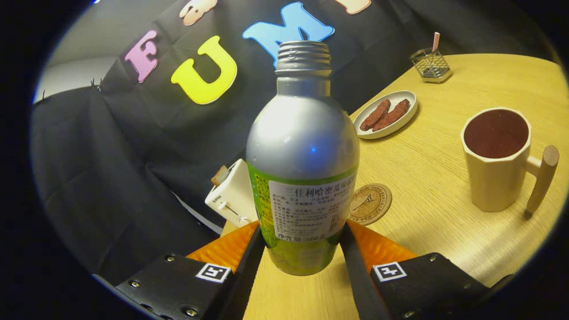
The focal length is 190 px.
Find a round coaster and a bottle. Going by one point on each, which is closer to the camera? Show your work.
Round coaster: pixel (373, 197), depth ≈ 28.8 cm
Bottle: pixel (301, 152), depth ≈ 7.8 cm
Comparison: 7.8 < 28.8
Answer: bottle
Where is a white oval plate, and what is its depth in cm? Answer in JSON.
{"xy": [396, 97], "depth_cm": 49.5}
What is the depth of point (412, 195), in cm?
24.0
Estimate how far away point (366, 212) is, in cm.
27.4
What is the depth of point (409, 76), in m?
0.606
